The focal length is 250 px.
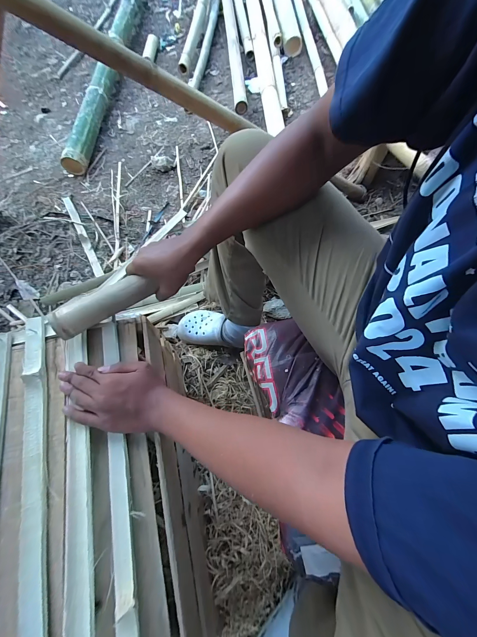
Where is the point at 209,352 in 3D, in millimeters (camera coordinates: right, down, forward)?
(-91, 103, 761)

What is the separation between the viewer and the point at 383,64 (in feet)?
0.654

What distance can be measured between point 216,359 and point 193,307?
0.194 m

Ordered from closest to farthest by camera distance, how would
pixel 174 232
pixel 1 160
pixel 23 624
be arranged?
pixel 23 624, pixel 174 232, pixel 1 160

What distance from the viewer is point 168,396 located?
0.367 metres

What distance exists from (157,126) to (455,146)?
133.5 centimetres

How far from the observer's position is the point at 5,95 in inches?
47.80

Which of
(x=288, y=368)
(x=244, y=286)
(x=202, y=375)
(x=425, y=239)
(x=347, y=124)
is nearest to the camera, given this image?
(x=425, y=239)

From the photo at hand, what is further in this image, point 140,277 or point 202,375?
point 202,375

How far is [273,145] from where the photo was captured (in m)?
0.334

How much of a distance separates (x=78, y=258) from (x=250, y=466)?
0.946 metres

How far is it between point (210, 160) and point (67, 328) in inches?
39.70

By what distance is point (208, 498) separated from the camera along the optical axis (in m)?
0.568

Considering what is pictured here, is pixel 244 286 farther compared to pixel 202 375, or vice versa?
pixel 202 375

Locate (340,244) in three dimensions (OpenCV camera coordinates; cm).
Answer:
(16.6, -12.0, 40.2)

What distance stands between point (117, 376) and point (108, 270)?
2.093 feet

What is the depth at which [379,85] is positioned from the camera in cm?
20.9

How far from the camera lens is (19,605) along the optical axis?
0.293 meters

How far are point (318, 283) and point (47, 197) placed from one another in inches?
44.71

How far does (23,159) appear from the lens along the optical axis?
109.4 centimetres

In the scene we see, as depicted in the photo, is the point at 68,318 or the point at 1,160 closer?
the point at 68,318

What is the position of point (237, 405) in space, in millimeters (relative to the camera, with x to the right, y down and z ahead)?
(-2, 256, 727)

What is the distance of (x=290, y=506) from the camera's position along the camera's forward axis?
0.215 meters
